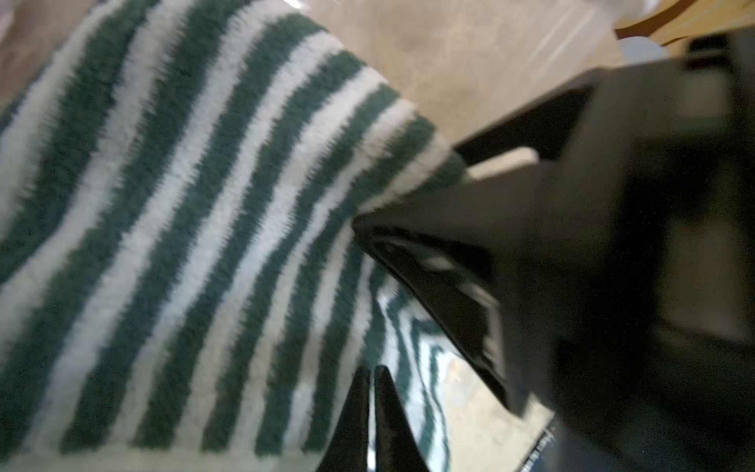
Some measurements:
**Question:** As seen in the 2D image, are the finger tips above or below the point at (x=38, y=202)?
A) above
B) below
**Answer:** B

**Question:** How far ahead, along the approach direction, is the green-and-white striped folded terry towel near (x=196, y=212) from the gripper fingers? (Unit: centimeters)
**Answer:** 2.0 cm

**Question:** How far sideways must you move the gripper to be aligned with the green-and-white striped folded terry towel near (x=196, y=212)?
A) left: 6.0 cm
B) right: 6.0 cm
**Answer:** A

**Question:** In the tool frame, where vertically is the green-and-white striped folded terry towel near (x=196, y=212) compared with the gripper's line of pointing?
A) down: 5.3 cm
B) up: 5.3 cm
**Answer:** B

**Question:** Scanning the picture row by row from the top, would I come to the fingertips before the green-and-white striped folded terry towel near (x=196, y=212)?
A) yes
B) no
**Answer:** B

